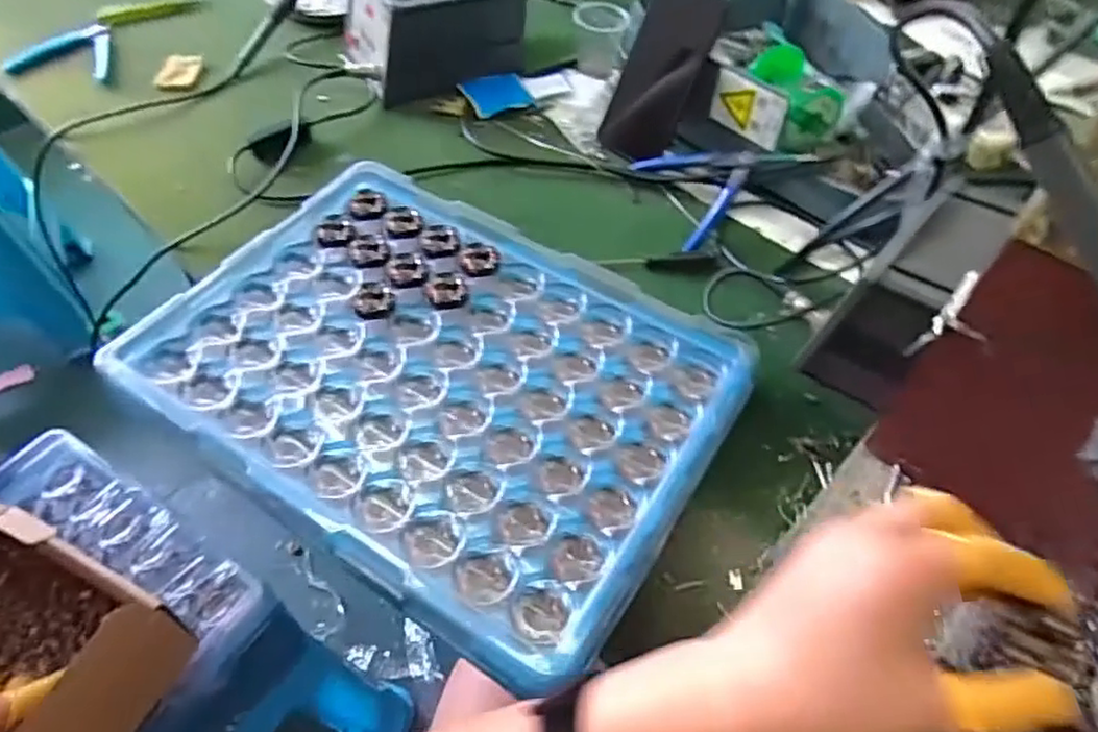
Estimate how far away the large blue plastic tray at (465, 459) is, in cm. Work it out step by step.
Edge pixels: (121, 333), (596, 662)
Actual size: about 40.5 cm
Apparent size = sqrt((596 - 121)^2 + (662 - 333)^2) = 578 px
Focal length: about 690 px
Depth = focal length * actual size / apparent size = 690 * 40.5 / 578 = 48.3 cm
